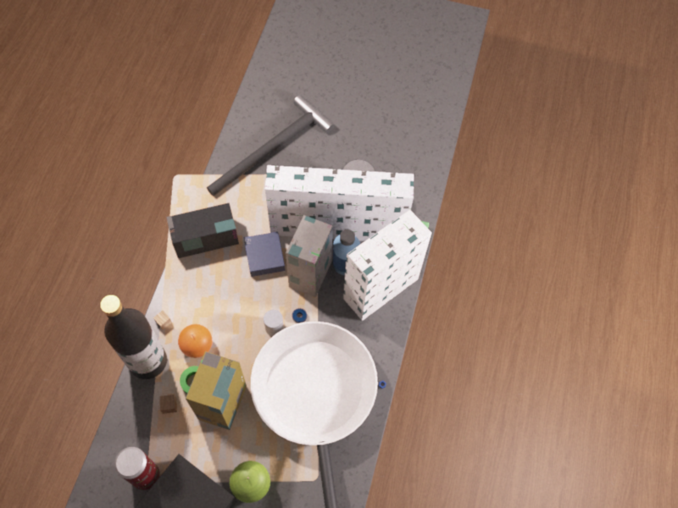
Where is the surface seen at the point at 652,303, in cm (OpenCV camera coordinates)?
(92.3, 14.6, 226.0)

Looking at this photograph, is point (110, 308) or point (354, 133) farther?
point (354, 133)

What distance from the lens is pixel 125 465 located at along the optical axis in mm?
1289

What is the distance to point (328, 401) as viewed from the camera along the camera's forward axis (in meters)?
1.476

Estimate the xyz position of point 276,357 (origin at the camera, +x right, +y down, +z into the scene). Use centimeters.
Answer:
(-12.3, 20.4, 150.9)

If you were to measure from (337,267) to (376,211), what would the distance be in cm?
15.0

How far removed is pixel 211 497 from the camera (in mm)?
1347

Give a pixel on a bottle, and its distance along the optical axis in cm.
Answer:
(342, 249), 150.8 cm

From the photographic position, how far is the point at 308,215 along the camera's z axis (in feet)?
5.056

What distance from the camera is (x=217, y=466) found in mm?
1423

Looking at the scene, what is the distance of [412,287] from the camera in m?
1.588

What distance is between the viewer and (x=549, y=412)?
2112mm

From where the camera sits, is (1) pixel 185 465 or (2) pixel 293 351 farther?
(2) pixel 293 351

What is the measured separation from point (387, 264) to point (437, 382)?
860 mm

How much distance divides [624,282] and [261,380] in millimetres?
1298

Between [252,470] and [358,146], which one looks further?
[358,146]

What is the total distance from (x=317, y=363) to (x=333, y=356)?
3.5cm

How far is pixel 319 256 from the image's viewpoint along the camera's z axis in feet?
4.711
